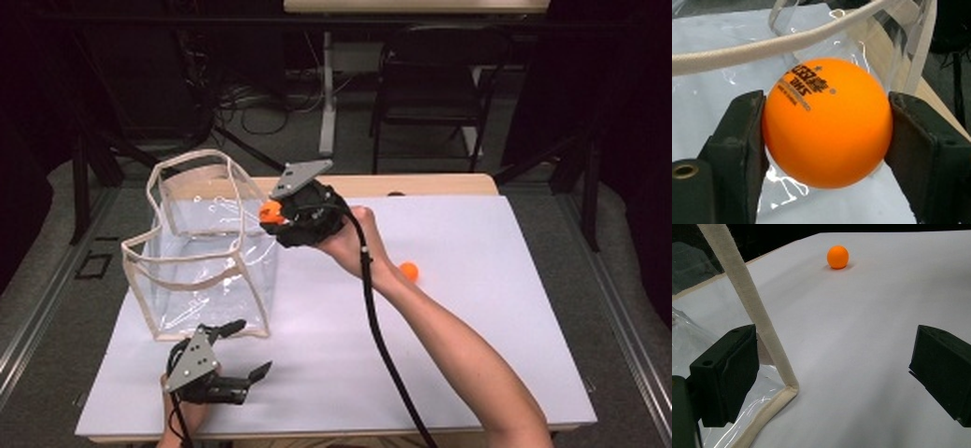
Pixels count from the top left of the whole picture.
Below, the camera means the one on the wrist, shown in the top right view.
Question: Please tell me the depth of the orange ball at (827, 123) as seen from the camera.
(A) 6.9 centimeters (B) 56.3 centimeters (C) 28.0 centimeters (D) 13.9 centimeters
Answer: A

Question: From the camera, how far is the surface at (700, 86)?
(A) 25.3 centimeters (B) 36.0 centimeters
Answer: B

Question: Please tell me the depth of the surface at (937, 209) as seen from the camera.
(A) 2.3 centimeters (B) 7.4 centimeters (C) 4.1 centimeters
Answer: B

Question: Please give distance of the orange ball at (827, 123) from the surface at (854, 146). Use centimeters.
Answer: 0.8 centimeters

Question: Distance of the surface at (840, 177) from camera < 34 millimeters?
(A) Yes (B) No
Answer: B

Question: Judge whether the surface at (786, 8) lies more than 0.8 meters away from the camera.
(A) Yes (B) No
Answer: B

